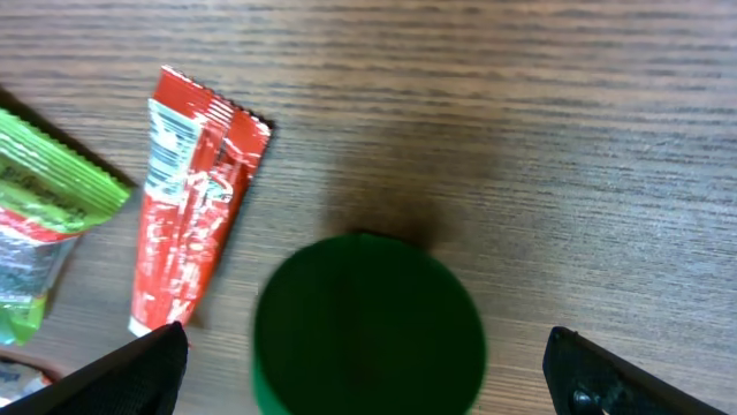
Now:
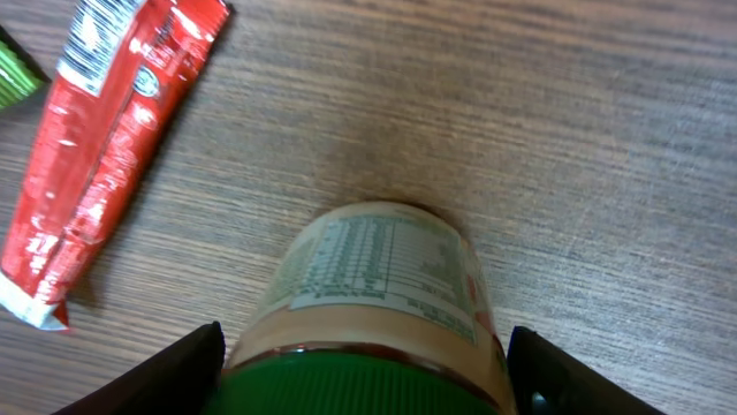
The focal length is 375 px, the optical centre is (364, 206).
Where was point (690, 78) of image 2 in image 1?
[728, 145]
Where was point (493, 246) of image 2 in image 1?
[532, 281]
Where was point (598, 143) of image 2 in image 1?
[630, 202]
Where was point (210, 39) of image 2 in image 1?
[259, 155]
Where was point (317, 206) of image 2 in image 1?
hidden
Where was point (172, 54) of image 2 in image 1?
[230, 168]
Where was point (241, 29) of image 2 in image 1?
[282, 138]
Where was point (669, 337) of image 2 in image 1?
[712, 343]
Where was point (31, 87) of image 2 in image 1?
[126, 196]
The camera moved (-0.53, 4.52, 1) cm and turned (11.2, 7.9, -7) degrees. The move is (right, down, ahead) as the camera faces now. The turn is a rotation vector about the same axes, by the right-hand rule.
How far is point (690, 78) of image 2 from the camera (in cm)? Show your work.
Same point in image 1: (728, 145)
Lens distortion: small
Corrected for the turn = (728, 145) rotated by (-11.2, -7.9, 7) degrees = (639, 258)
Shift in y = 258 - 78 = 180 px
Pixels from centre = 258 - 206 = 52 px
Depth = (focal length * move down - pixels from centre * move ahead) / shift = (375 * 4.52 - 52 * 1) / 180 = (1695 - 52) / 180 = 1643 / 180 = 9.1 cm
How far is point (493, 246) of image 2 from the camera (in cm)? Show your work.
Same point in image 1: (532, 281)
Lens distortion: small
Corrected for the turn = (532, 281) rotated by (-11.2, -7.9, 7) degrees = (467, 373)
Shift in y = 373 - 246 = 127 px
Pixels from centre = 373 - 206 = 167 px
Depth = (focal length * move down - pixels from centre * move ahead) / shift = (375 * 4.52 - 167 * 1) / 127 = (1695 - 167) / 127 = 1528 / 127 = 12.0 cm
